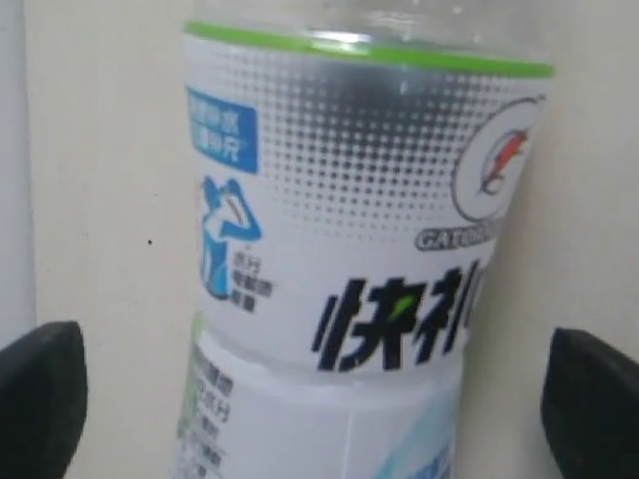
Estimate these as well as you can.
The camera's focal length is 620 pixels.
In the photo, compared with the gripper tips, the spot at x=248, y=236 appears higher.
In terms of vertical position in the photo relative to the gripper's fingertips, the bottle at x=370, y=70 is further up.
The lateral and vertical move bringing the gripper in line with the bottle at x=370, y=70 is 0.2 inches right and 2.3 inches up.
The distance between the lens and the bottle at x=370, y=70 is 3.5 inches.
